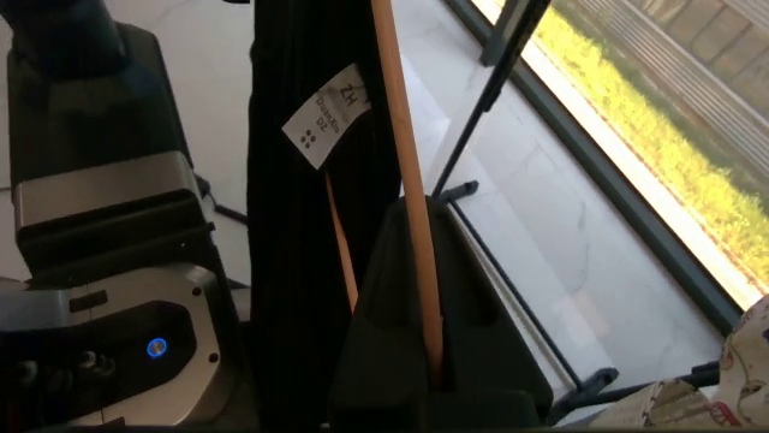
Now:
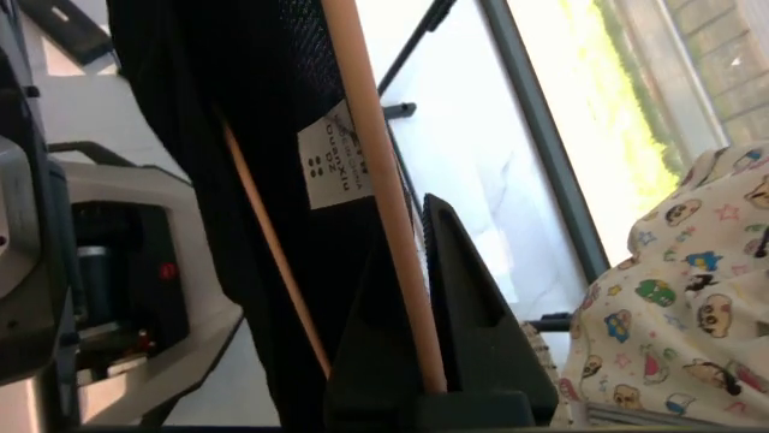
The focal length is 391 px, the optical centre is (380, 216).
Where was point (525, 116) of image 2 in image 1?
[585, 168]
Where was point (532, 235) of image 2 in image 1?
[633, 284]
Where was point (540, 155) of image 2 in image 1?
[612, 202]
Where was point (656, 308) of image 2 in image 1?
out of view
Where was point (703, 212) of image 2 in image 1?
out of view
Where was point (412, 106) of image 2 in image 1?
[474, 183]
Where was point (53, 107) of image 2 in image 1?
hidden
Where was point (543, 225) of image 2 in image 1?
[641, 271]
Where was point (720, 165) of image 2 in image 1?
out of view
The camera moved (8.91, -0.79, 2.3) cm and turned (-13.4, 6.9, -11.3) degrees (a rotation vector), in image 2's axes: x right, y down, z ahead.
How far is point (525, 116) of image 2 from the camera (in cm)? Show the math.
Same point in image 1: (585, 168)
Lens distortion: small
Without the rotation = (585, 168) rotated by (13.4, -6.9, 11.3) degrees = (550, 114)
Parallax in x = 550 − 525 = 25 px
Pixels from centre = 550 − 380 = 170 px
Depth = (focal length × move right − pixels from centre × move ahead) / parallax = (391 × 8.91 − 170 × 2.3) / 25 = (3483.81 − 391) / 25 = 3092.81 / 25 = 123.7 cm
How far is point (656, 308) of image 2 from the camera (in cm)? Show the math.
Same point in image 1: out of view, so can't triangulate
Depth by eye ≈ 43.8 cm
